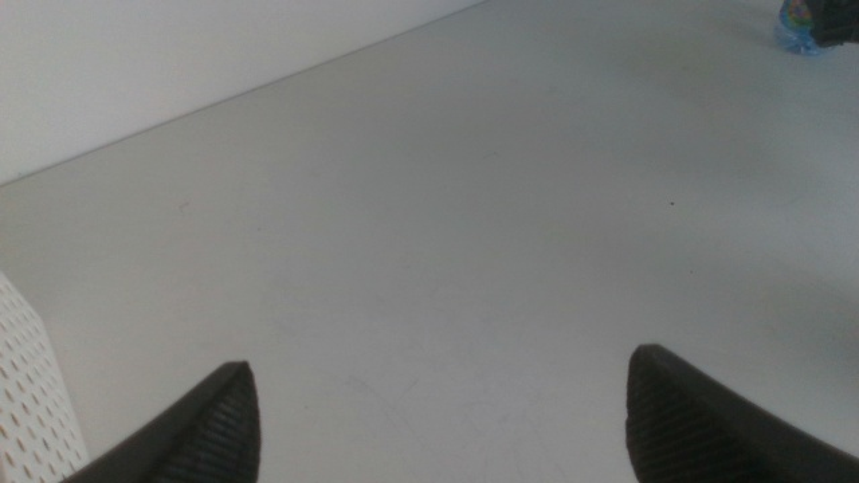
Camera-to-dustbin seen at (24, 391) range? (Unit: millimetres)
364 millimetres
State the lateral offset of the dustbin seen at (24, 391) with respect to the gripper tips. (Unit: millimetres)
245 millimetres left
